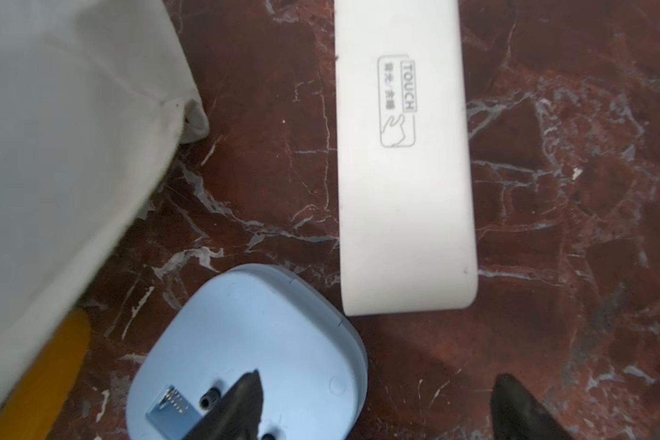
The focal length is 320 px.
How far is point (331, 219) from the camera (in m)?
0.18
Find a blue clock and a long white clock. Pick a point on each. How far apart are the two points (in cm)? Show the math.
Blue clock: at (246, 351), depth ≈ 13.5 cm
Long white clock: at (404, 126), depth ≈ 11.0 cm
Offset across the image ≈ 10.6 cm
Depth offset = 13.5 − 11.0 = 2.5 cm
Distance = √(offset across the image² + depth offset²) = √(10.6² + 2.5²) = 10.9 cm
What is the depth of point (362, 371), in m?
0.14
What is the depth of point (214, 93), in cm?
19.3
